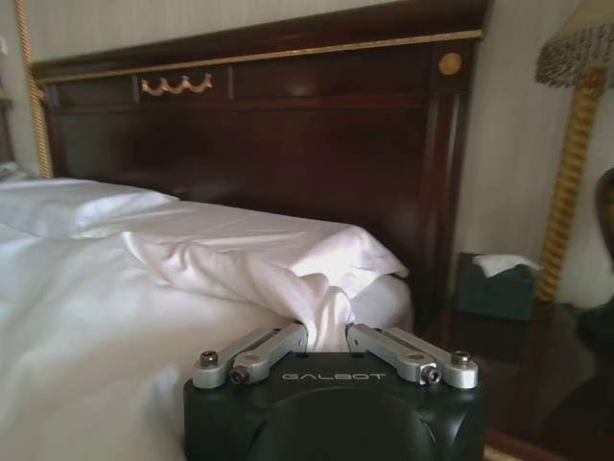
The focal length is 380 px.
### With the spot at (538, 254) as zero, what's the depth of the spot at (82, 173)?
The spot at (82, 173) sits 895 mm further back.

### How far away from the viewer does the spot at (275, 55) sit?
1048 mm from the camera.

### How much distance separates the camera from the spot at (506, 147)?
Roughly 854 mm from the viewpoint.

